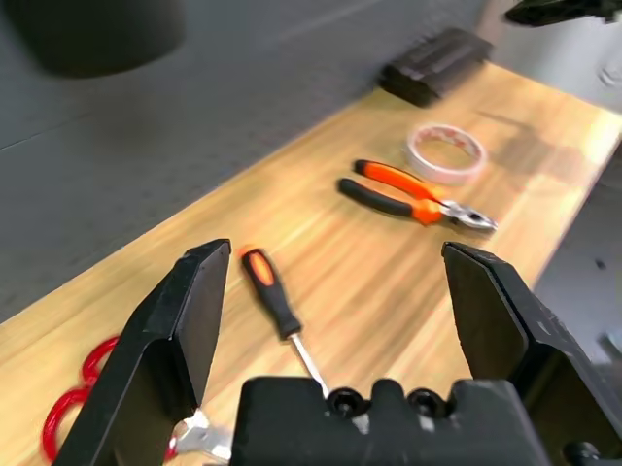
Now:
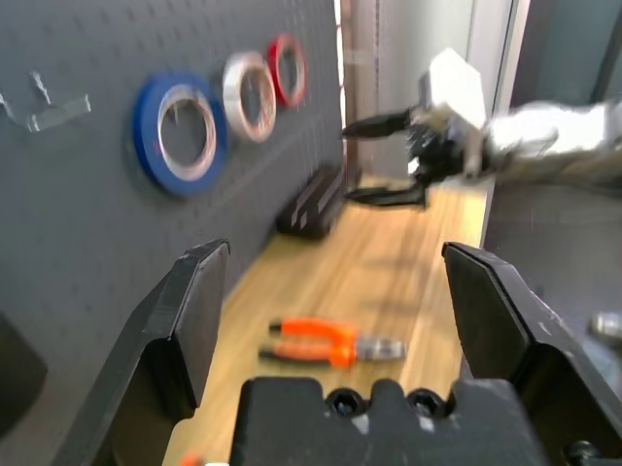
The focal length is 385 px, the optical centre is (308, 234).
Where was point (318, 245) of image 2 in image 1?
[421, 108]
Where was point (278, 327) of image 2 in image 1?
[362, 168]
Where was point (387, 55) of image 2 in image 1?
out of view
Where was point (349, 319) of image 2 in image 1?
[438, 184]
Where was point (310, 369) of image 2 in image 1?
[388, 214]
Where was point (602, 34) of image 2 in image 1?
out of view
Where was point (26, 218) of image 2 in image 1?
out of view
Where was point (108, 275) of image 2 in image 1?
[224, 30]
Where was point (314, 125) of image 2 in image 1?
out of view
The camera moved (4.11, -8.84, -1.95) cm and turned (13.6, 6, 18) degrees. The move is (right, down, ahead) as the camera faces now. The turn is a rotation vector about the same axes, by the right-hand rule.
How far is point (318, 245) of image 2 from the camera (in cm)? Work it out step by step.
Match in image 1: (421, 108)
Lens distortion: small
Corrected for the turn = (421, 108) rotated by (-13.6, -6, -18) degrees = (347, 184)
Disparity in y = 184 - 245 = -61 px
Pixels from centre = 184 - 234 = -50 px
Depth = (focal length * move down - pixels from centre * move ahead) / disparity = (385 * (-8.84) - (-50) * (-1.95)) / (-61) = (-3403.4 - 97.5) / (-61) = -3500.9 / (-61) = 57.4 cm
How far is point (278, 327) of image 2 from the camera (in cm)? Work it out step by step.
Match in image 1: (362, 168)
Lens distortion: small
Corrected for the turn = (362, 168) rotated by (-13.6, -6, -18) degrees = (313, 252)
Disparity in y = 252 - 327 = -75 px
Pixels from centre = 252 - 234 = 18 px
Depth = (focal length * move down - pixels from centre * move ahead) / disparity = (385 * (-8.84) - 18 * (-1.95)) / (-75) = (-3403.4 - (-35.1)) / (-75) = -3368.3 / (-75) = 44.9 cm
